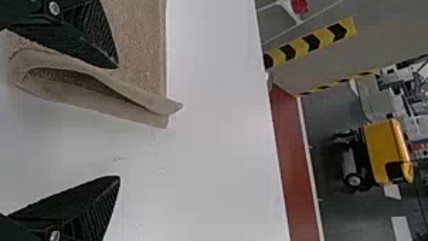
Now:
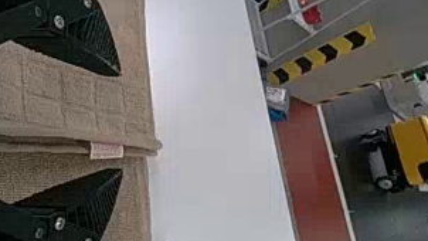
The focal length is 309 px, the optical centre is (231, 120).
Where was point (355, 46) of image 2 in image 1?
[336, 38]
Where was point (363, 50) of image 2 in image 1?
[344, 42]
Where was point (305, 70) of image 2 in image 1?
[289, 57]
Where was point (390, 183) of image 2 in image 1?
[358, 180]
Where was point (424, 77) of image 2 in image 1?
[399, 91]
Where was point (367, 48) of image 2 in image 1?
[348, 41]
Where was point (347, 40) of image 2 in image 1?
[330, 31]
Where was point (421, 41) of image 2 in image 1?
[396, 41]
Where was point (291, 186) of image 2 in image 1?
hidden
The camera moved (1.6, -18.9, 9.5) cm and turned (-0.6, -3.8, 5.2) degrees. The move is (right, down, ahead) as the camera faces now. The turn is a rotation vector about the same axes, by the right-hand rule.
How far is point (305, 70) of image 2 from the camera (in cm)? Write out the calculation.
Match in image 1: (289, 57)
Lens distortion: small
Without the rotation = (289, 57) rotated by (0.6, 3.8, -5.2) degrees = (304, 47)
Disparity in y = 47 - 70 = -23 px
Pixels from centre = 47 - 120 = -73 px
Depth = (focal length × move down - pixels from centre × move ahead) / disparity = (309 × (-18.9) - (-73) × 9.5) / (-23) = (-5840.1 - (-693.5)) / (-23) = -5146.6 / (-23) = 223.8 cm
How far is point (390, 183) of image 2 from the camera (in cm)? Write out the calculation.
Match in image 1: (358, 180)
Lens distortion: small
Without the rotation = (358, 180) rotated by (0.6, 3.8, -5.2) degrees = (387, 165)
Disparity in y = 165 - 183 = -18 px
Pixels from centre = 165 - 120 = 45 px
Depth = (focal length × move down - pixels from centre × move ahead) / disparity = (309 × (-18.9) - 45 × 9.5) / (-18) = (-5840.1 - 427.5) / (-18) = -6267.6 / (-18) = 348.2 cm
